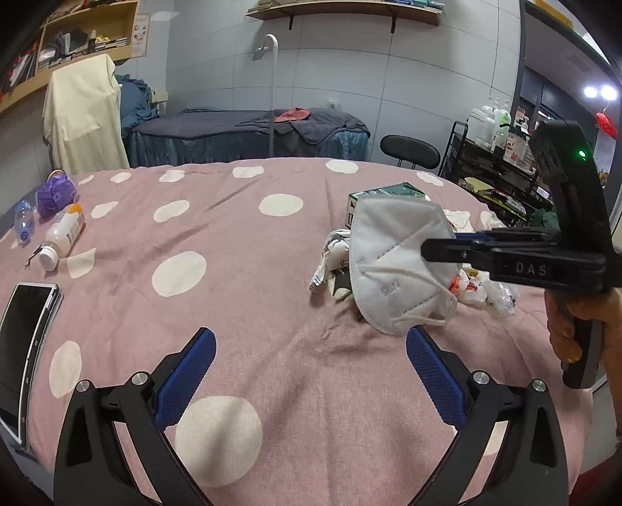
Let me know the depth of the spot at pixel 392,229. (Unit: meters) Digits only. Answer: 0.183
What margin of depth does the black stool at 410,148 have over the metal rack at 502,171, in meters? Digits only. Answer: 0.392
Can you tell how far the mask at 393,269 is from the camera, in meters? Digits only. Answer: 0.177
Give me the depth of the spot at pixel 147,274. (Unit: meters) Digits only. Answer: 0.234
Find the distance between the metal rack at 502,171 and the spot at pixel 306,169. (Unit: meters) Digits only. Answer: 0.759
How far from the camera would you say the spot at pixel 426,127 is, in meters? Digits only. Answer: 1.080
